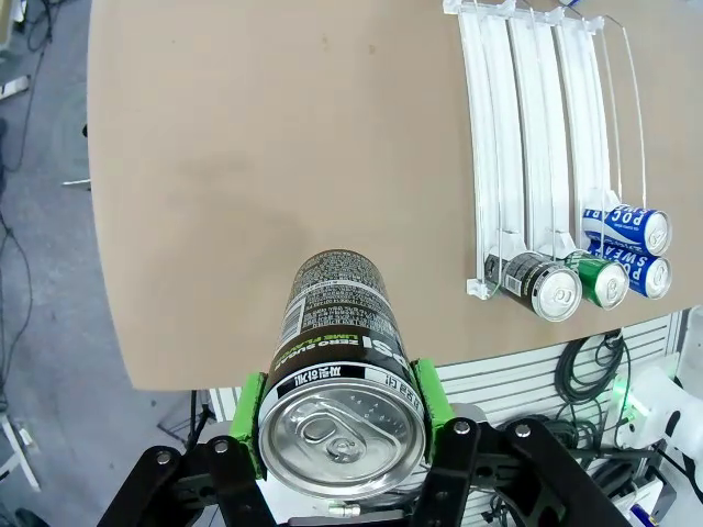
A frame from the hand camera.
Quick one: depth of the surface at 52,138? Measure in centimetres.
About 117.9cm
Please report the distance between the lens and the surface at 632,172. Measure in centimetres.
About 48.1cm
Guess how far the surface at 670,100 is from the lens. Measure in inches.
About 18.2in
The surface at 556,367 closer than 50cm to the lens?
No
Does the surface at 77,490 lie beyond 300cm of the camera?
No
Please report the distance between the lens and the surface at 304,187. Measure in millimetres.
About 454mm
